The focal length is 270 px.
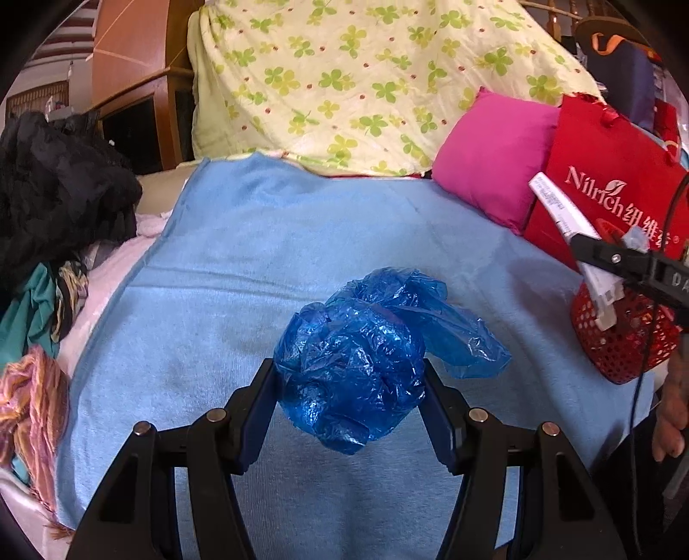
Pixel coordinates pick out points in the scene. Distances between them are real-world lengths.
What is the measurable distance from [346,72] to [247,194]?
648 mm

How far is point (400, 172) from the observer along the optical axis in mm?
799

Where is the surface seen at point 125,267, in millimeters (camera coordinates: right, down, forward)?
(-402, -52, 362)

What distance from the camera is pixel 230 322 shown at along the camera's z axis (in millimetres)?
269

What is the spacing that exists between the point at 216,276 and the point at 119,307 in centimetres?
16.4

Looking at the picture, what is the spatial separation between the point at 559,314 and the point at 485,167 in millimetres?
369

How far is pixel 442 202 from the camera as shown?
0.55 meters

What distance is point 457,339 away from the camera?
115 mm

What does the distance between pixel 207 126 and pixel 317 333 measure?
106.0 cm

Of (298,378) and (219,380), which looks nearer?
(298,378)

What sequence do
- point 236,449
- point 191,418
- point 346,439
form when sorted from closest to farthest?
point 236,449 → point 346,439 → point 191,418

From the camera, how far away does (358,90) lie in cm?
75.0

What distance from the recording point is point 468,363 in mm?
113

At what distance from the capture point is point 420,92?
0.72m

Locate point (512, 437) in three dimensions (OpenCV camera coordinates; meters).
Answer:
(0.055, 0.046, 0.064)

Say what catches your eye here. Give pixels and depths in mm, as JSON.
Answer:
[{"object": "crumpled blue plastic bag", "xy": [361, 353], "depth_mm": 97}, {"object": "blue blanket", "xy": [241, 268], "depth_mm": 345}]

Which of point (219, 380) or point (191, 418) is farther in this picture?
point (219, 380)

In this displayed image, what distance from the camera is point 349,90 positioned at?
2.445 ft
